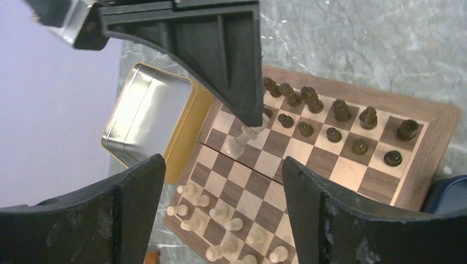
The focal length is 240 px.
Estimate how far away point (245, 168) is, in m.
0.33
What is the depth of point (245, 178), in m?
0.32
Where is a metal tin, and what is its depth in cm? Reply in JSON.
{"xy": [164, 103], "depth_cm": 47.7}
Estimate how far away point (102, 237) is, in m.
0.08
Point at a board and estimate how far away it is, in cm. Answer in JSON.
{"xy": [396, 185], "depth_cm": 23.7}
